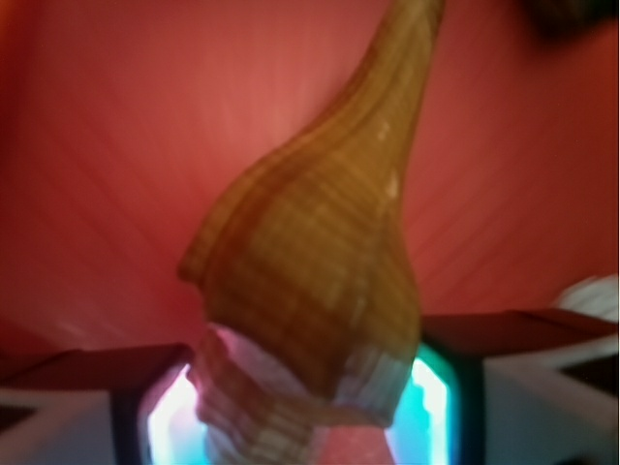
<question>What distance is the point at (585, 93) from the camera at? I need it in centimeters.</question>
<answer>About 9.1 centimeters.</answer>
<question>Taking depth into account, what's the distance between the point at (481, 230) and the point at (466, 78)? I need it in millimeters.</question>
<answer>~43 millimeters</answer>
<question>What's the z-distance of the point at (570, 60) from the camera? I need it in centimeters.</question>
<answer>8.9 centimeters from the camera.</answer>
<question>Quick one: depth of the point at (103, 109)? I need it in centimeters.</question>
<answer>Roughly 7.5 centimeters from the viewpoint.</answer>
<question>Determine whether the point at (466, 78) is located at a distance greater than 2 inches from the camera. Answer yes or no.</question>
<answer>Yes</answer>
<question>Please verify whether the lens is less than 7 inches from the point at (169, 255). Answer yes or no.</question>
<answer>Yes</answer>
